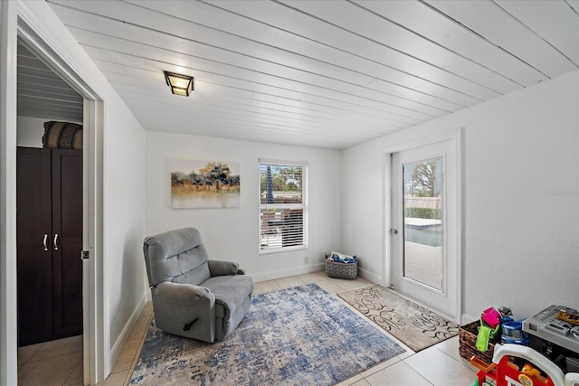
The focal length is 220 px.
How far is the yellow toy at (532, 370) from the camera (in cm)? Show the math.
Opposite edges: (523, 367), (540, 376)
Actual size ≈ 11.0 cm
Size in the image = √((540 - 523)² + (376 - 367)²) = 19 px
Depth = focal length × actual size / size in the image = 220 × 11.0 / 19 = 127.4 cm
